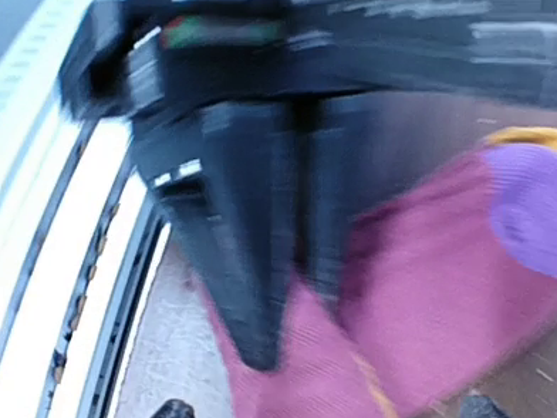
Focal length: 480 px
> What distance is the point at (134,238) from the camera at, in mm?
Approximately 197 mm.
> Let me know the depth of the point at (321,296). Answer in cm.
Roughly 13.9 cm from the viewpoint.
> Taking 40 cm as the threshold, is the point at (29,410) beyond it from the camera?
No.
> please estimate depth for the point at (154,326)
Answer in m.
0.179 m.
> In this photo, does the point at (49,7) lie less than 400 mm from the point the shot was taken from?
Yes.
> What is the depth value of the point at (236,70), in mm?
Maybe 110 mm.
